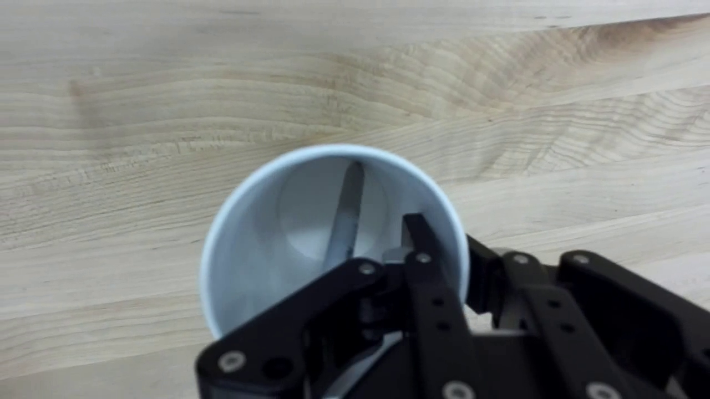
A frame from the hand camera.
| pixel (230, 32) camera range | 0.200 metres. |
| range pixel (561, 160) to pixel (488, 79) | 0.075 metres. |
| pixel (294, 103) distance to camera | 0.218 metres. |
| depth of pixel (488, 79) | 0.230 metres. |
